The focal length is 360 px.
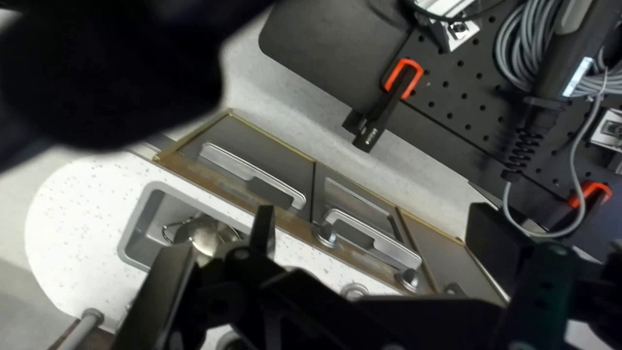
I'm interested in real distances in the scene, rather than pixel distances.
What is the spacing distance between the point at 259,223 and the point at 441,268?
0.89 meters

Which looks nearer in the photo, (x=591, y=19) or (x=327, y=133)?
(x=591, y=19)

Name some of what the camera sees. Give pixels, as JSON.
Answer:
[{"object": "coiled cable", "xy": [517, 48]}]

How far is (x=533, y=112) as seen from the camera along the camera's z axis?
1.262 ft

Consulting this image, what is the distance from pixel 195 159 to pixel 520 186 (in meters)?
0.55

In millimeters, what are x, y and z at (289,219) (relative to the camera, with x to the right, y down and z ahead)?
(-39, 83, 670)

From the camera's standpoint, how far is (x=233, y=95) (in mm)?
1236

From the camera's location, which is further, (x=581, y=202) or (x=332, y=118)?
(x=332, y=118)

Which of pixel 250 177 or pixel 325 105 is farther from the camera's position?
pixel 325 105

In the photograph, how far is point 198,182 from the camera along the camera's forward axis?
61.2 cm

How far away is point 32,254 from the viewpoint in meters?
0.67

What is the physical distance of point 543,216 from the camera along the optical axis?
456mm

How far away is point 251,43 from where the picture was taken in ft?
3.88

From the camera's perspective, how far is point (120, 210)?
62.9 centimetres

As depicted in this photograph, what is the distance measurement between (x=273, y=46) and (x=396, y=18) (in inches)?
5.71

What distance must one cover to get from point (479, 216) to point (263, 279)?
0.10 meters

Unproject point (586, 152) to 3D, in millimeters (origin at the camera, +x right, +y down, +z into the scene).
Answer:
(331, -28, 427)

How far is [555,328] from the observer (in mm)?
75
